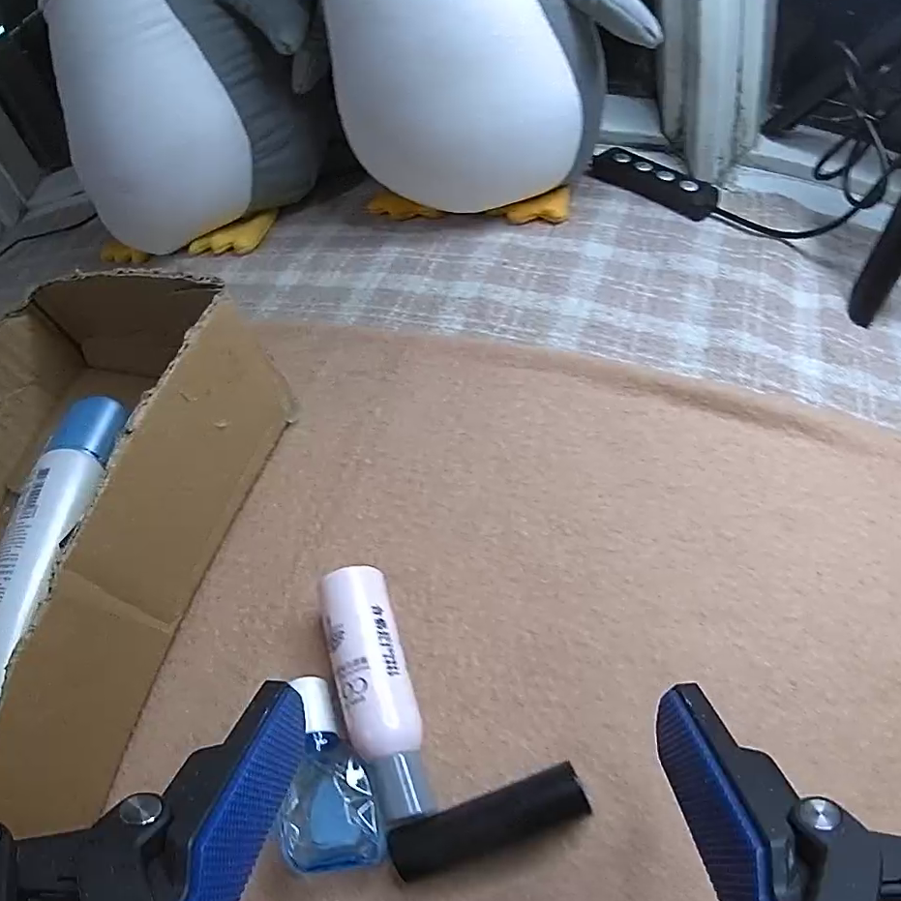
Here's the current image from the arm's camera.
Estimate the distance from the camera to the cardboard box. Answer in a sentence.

In this image, the depth of the cardboard box is roughly 22.3 centimeters.

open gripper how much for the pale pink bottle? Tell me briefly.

In reality, the pale pink bottle is 2.0 centimeters wide.

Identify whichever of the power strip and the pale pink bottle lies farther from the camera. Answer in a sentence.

Comparing the pale pink bottle and the power strip, the more distant object is the power strip.

